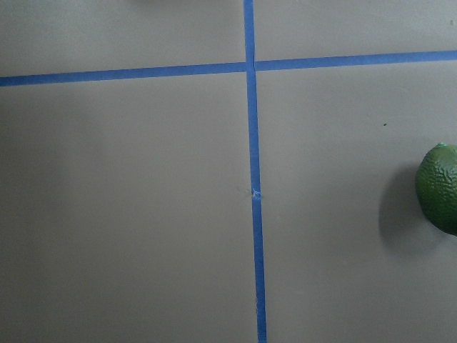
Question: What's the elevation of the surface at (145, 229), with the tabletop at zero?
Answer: ~0 millimetres.

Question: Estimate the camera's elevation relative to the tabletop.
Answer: ~350 millimetres.

